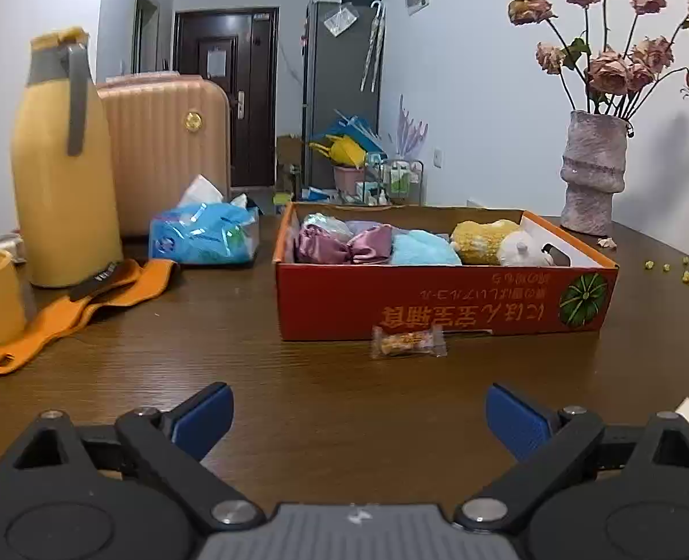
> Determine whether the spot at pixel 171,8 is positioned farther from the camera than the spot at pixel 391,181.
yes
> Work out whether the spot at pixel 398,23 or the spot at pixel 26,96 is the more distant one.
the spot at pixel 398,23
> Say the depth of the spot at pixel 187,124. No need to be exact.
556 mm
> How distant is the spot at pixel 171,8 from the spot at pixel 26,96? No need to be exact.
4658 mm
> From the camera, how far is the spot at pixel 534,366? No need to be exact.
333 mm
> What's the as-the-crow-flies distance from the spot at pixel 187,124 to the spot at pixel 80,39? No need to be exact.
210 mm
